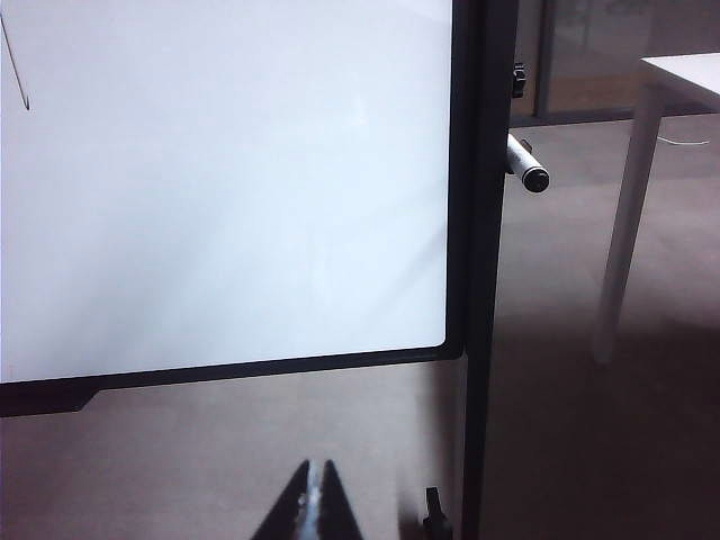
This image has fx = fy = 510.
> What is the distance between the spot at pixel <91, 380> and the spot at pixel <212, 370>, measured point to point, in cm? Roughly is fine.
10 cm
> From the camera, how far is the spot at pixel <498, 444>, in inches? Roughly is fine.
47 in
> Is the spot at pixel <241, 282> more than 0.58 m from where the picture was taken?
Nope
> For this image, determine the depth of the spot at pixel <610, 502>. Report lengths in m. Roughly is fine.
1.05 m
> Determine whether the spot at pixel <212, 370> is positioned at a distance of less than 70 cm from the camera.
Yep
